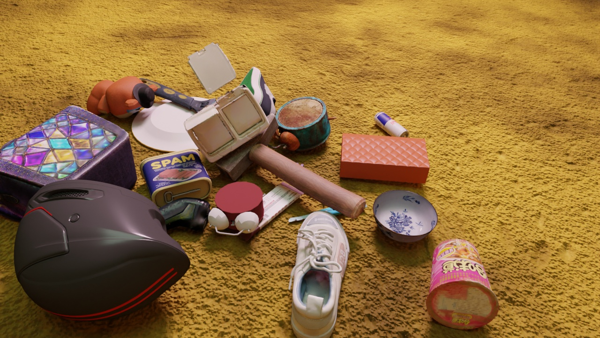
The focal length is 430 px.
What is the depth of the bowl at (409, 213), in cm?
76.7
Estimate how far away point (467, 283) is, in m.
0.60
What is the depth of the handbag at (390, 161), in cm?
89.4
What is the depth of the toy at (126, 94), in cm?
99.1
